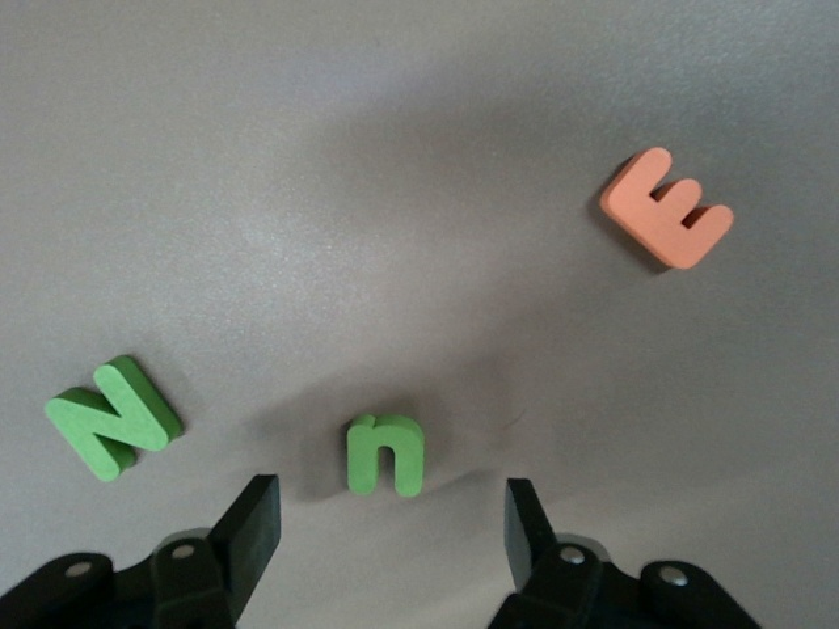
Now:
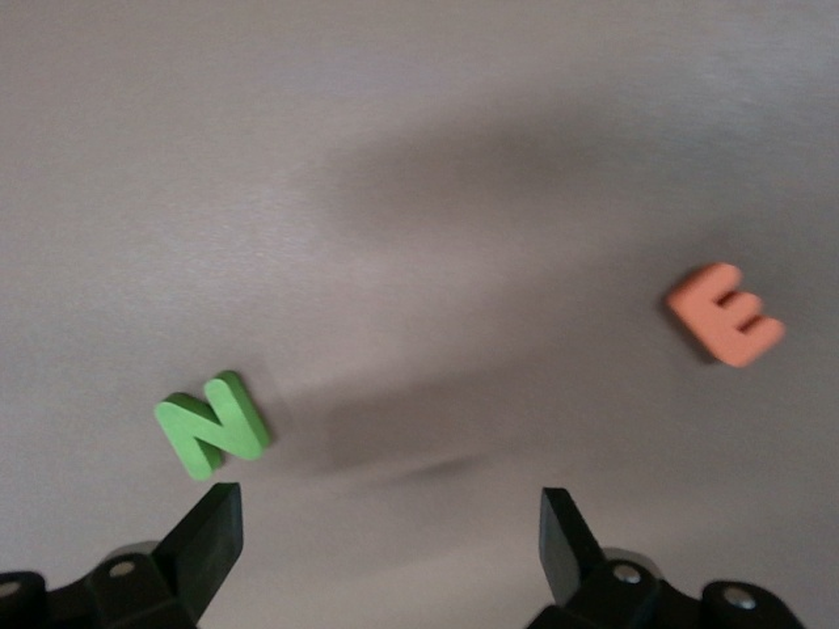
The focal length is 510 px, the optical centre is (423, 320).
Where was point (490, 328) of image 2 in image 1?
[402, 265]
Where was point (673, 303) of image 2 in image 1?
[602, 204]
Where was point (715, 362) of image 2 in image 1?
[663, 269]
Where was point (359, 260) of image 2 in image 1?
[242, 207]
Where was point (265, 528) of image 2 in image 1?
[195, 526]
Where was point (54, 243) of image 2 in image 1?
out of view
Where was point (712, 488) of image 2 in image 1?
[684, 414]
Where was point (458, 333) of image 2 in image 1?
[367, 276]
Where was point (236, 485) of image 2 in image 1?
on the gripper
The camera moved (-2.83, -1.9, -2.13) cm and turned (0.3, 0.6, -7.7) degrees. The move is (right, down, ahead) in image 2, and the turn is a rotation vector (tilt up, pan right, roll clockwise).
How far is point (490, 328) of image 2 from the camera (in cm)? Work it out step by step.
In image 1: (402, 265)
Lens distortion: small
Corrected for the turn = (402, 265) rotated by (-0.3, -0.6, 7.7) degrees = (404, 265)
Shift in x = 404 - 490 = -86 px
Pixels from centre = 404 - 423 = -19 px
Depth = (focal length * move right - pixels from centre * move ahead) / shift = (510 * (-2.83) - (-19) * (-2.13)) / (-86) = (-1443.3 - 40.47) / (-86) = -1483.77 / (-86) = 17.3 cm
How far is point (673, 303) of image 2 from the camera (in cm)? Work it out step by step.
In image 1: (602, 204)
Lens distortion: small
Corrected for the turn = (602, 204) rotated by (-0.3, -0.6, 7.7) degrees = (610, 232)
Shift in y = 232 - 303 = -71 px
Pixels from centre = 232 - 320 = -88 px
Depth = (focal length * move down - pixels from centre * move ahead) / shift = (510 * (-1.9) - (-88) * (-2.13)) / (-71) = (-969 - 187.44) / (-71) = -1156.44 / (-71) = 16.3 cm
